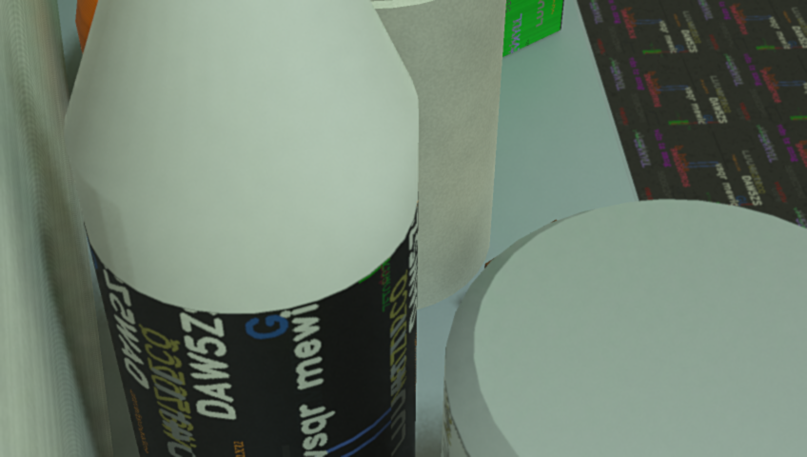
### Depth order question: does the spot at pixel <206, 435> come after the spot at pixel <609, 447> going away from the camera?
Yes

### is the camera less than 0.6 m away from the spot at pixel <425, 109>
Yes

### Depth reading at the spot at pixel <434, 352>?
0.317 m

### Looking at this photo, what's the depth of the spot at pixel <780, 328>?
0.175 m

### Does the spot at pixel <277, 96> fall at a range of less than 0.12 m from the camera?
No

